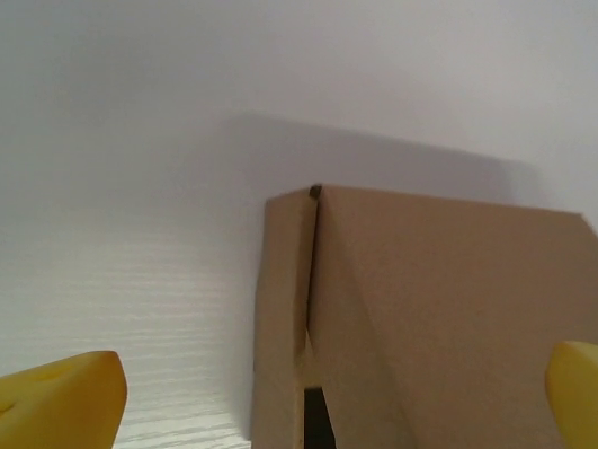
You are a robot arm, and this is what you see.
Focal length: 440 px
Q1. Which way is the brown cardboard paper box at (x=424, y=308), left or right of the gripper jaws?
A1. Right

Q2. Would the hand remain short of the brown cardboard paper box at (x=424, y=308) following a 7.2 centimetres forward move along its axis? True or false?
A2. False

